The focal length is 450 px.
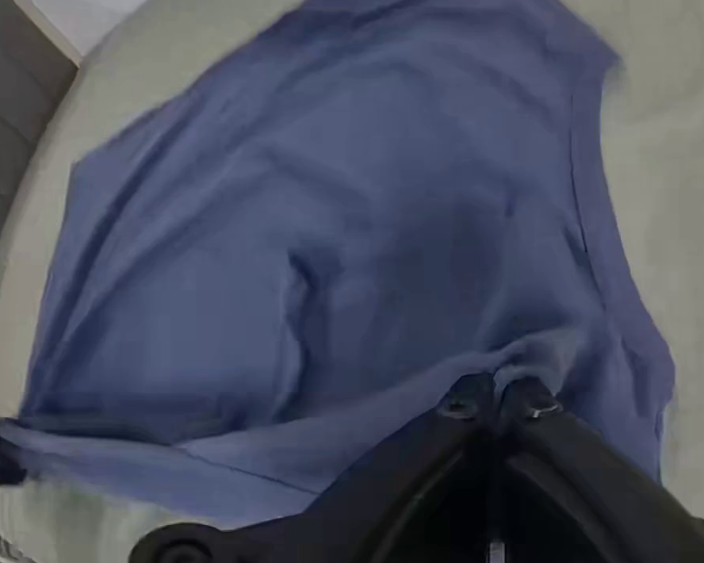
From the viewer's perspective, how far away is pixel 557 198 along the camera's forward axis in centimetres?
20.4

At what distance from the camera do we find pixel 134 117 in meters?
0.57

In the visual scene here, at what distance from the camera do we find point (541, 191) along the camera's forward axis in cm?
21.0

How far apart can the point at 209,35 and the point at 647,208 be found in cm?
59.0

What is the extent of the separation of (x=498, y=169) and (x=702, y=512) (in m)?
0.20

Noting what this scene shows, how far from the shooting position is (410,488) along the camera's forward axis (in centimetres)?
7.5

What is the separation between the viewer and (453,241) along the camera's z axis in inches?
8.89

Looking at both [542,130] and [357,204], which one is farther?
[357,204]

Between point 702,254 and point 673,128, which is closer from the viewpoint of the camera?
point 702,254

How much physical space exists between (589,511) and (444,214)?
0.19 m

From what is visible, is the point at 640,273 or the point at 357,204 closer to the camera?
the point at 640,273

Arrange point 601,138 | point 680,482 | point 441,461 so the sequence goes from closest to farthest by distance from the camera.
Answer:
point 441,461, point 680,482, point 601,138

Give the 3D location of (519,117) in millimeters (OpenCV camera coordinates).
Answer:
(94, -93, 232)

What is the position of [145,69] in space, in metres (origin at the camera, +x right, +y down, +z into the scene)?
(-0.357, -0.310, 0.645)

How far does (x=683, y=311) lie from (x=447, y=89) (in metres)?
0.20

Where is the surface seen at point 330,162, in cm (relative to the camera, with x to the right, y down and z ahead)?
(-1.6, -7.4, 28.4)

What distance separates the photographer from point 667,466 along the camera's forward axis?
0.14 meters

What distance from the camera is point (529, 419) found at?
3.40 inches

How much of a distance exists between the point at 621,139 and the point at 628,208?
43mm

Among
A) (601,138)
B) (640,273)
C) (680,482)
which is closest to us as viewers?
(680,482)

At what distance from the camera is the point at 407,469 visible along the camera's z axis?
0.08m

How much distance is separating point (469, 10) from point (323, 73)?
0.12 m

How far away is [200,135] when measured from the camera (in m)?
0.38
